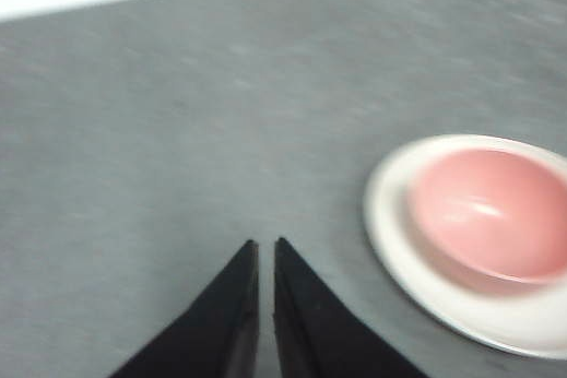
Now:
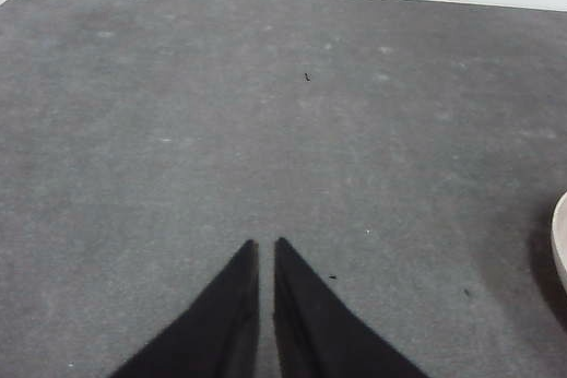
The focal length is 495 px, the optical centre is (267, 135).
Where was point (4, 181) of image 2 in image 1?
out of view
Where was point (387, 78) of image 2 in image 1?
[245, 84]
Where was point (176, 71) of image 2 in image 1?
[64, 135]
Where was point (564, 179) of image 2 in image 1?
[386, 148]
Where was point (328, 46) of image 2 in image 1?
[191, 61]
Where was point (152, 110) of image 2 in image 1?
[56, 186]
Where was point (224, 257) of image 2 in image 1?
[151, 306]
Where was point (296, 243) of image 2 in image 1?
[200, 275]
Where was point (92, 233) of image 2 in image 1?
[46, 322]
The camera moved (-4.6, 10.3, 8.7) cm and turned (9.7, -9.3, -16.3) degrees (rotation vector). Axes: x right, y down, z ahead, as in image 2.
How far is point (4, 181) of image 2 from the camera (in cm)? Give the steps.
In image 1: out of view, so can't triangulate
Depth by eye ≈ 31.6 cm
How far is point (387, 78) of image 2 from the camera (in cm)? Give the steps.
In image 1: (245, 84)
Lens distortion: small
Corrected for the turn = (245, 84) rotated by (-9.7, 9.3, 16.3) degrees = (328, 174)
Disparity in y = 174 - 78 = 96 px
Pixels from centre = 174 - 135 = 39 px
Depth = (focal length × move down - pixels from centre × move ahead) / disparity = (495 × 10.3 - 39 × 8.7) / 96 = (5098.5 - 339.3) / 96 = 4759.2 / 96 = 49.6 cm
